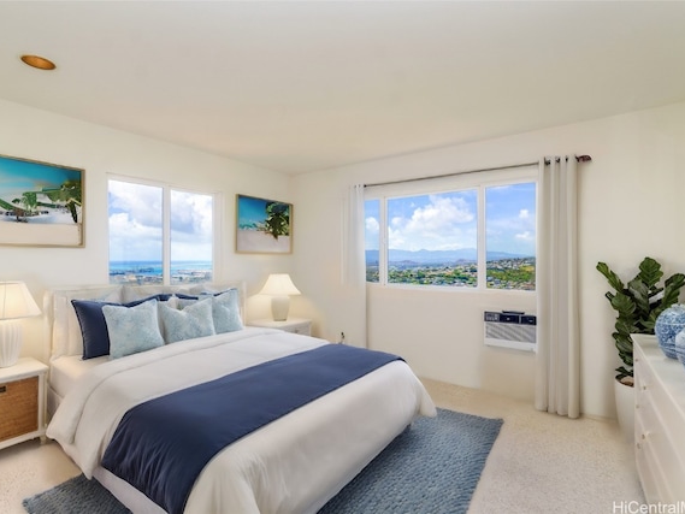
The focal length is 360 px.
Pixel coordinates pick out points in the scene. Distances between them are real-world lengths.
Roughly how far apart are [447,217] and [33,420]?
405 cm

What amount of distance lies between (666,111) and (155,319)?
4.34m

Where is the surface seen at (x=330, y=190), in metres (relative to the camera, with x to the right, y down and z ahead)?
(-0.17, -0.87, 4.72)

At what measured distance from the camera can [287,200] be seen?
199 inches

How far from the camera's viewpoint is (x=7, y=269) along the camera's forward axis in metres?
2.58

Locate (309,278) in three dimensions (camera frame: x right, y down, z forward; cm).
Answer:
(-46, 30, 491)

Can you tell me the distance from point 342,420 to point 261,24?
214cm

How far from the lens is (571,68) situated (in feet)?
7.53

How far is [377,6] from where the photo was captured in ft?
5.55

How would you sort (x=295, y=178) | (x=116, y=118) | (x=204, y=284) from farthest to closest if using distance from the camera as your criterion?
(x=295, y=178) > (x=204, y=284) > (x=116, y=118)

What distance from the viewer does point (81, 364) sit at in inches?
99.8

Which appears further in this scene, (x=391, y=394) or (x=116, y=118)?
(x=116, y=118)

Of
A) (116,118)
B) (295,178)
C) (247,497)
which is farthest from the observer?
(295,178)

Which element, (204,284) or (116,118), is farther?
(204,284)

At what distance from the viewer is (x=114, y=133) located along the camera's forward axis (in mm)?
3195

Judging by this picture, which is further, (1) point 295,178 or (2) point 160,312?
(1) point 295,178

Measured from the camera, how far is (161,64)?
6.99 ft

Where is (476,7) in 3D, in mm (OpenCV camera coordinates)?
(627, -1177, 1721)

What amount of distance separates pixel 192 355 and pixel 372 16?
2.41 meters

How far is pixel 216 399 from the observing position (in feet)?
6.08

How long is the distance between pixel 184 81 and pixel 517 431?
3.55 m

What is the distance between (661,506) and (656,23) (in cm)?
228

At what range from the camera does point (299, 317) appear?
4.96m
